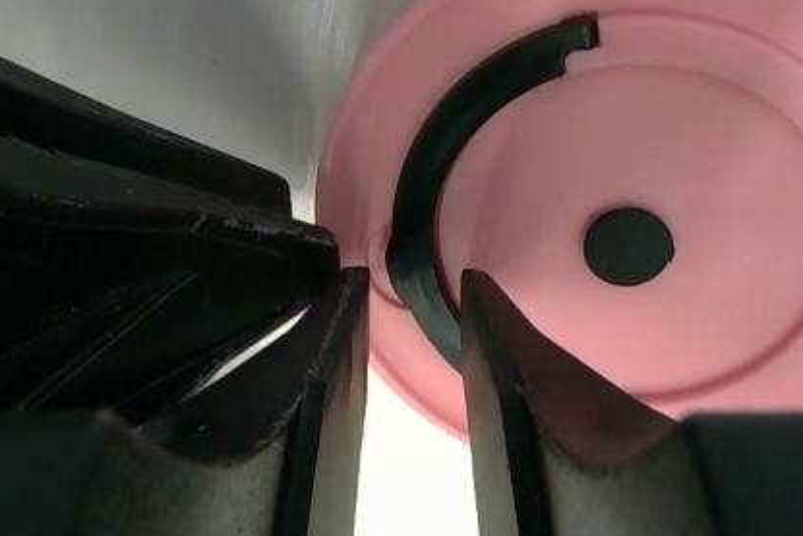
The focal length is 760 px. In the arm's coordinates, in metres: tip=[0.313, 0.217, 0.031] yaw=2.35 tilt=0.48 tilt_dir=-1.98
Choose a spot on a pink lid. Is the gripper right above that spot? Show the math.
Pink lid: pixel (738, 211)
Where the gripper would land: (416, 275)
Offset right in the image ≈ 0.060 m
Offset up in the image ≈ 0.017 m
Image right, in the arm's axes = (cos(yaw), sin(yaw)) = (cos(2.35), sin(2.35)) = (-0.703, 0.711)
Image up, in the arm's axes = (-sin(yaw), cos(yaw)) = (-0.711, -0.703)
Move = offset right × image right + offset up × image up = 0.060 × (-0.703, 0.711) + 0.017 × (-0.711, -0.703) = (-0.054, 0.031) m
Target = tip + move = (0.313, 0.217) + (-0.054, 0.031) = (0.259, 0.248) m
Distance to move = √((-0.054)² + 0.031²) = 0.062 m
Lined up (within 0.02 m)? 0.062 ≥ 0.02, so no
